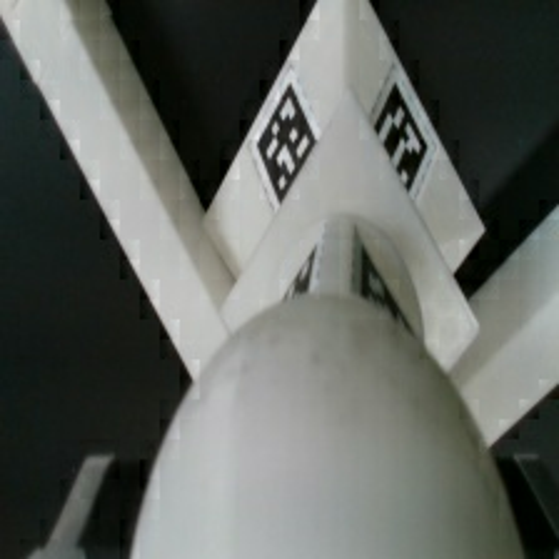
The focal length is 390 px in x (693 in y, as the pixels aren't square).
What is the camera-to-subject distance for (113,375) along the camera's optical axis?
0.20 m

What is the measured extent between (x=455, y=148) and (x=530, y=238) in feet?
0.13

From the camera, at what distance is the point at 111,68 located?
0.498 ft

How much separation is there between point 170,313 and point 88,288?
62mm

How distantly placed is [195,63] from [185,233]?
0.141 ft

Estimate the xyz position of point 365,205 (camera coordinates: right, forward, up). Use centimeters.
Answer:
(2.5, 11.8, 1.2)

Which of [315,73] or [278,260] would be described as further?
[315,73]

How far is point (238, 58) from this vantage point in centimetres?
16.7

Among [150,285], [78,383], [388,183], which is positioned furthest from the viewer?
[78,383]

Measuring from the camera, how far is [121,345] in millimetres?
200

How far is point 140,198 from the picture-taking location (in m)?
0.15

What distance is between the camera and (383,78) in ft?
0.52

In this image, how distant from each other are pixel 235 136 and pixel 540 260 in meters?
0.13

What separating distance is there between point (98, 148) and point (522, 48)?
16.8 cm

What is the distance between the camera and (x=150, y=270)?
156 millimetres

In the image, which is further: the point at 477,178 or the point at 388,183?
the point at 477,178

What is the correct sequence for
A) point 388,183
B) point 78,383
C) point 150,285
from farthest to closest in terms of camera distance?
point 78,383
point 150,285
point 388,183

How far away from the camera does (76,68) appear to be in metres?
0.14

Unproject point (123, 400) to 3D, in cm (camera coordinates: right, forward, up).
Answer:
(-8.4, 20.7, -3.7)

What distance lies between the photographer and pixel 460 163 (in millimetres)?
170

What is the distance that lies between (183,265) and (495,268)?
0.14 meters

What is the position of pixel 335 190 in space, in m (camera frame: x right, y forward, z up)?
(0.016, 0.119, 0.014)

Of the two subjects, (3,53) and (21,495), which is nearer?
(3,53)
